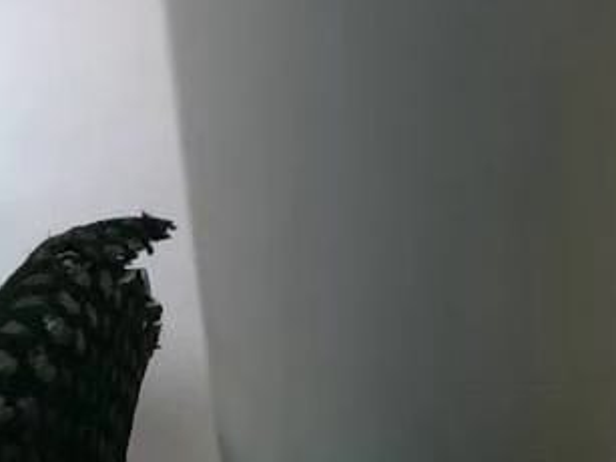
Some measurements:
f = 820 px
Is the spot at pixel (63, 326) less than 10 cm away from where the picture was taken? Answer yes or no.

Yes.

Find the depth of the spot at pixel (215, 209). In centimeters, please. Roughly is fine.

6 cm or so.

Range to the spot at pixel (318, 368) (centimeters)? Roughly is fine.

Close to 6 cm.

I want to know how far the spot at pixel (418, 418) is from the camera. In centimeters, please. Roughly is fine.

That's 6 cm.

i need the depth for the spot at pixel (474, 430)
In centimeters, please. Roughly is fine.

I'd say 6 cm.

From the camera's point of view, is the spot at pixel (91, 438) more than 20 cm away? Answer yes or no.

No.

